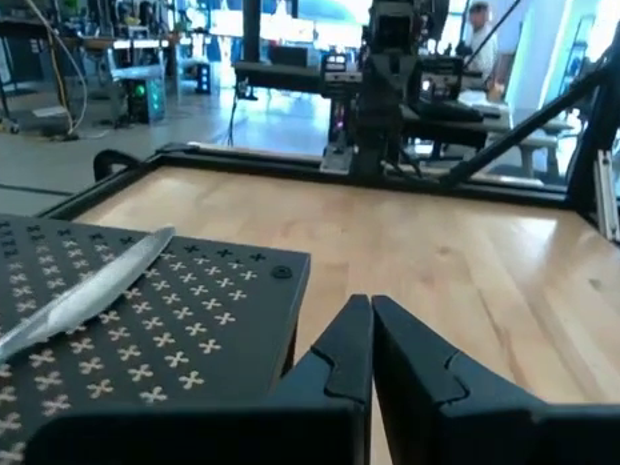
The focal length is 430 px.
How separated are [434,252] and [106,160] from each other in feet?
1.725

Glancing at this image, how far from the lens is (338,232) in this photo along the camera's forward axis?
564mm

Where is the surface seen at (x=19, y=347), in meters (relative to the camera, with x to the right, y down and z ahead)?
(-0.087, 0.034, 0.132)

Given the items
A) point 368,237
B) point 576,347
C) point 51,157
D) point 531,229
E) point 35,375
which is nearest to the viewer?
point 35,375

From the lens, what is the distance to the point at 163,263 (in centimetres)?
18.9

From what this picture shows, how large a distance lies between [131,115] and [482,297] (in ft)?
16.362

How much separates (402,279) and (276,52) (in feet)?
3.138

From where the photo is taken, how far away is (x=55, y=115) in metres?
4.206

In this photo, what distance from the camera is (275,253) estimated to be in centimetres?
20.1

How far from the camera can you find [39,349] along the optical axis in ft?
0.446

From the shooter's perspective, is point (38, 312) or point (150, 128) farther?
point (150, 128)

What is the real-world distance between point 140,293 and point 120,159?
1.955ft

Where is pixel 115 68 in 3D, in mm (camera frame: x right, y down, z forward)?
(-2051, -1731, 4620)

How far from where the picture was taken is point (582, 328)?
1.307ft

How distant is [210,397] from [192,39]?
651.3 cm

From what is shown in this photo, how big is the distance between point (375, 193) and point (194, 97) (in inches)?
230.92

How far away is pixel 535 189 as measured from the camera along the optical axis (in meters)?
0.754

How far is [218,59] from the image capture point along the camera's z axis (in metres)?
6.050

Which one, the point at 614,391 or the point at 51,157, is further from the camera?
the point at 51,157

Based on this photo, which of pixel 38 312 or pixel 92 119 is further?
pixel 92 119

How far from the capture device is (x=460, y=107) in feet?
3.469

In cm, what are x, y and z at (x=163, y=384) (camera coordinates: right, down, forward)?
(-4.2, 4.4, 12.5)

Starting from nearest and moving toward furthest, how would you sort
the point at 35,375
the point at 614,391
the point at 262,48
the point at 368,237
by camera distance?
the point at 35,375 → the point at 614,391 → the point at 368,237 → the point at 262,48
